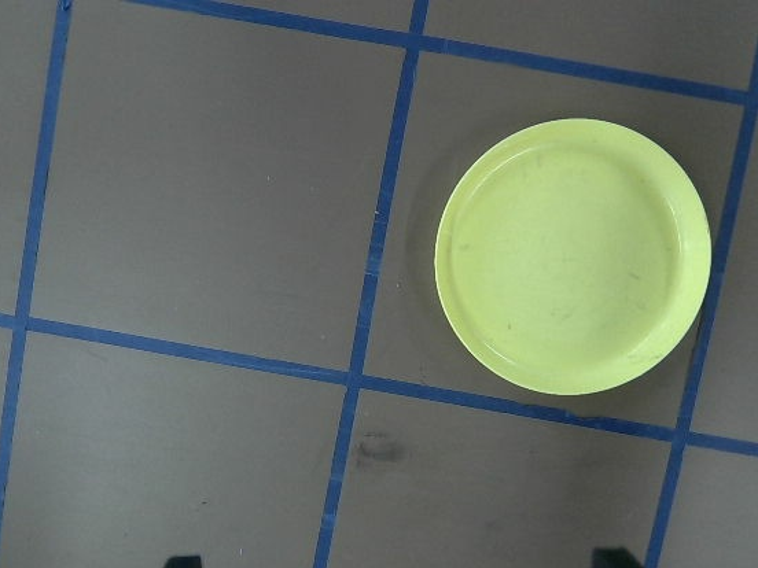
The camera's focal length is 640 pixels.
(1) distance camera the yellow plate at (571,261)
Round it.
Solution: 44 cm
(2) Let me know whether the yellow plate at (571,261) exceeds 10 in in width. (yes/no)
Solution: No
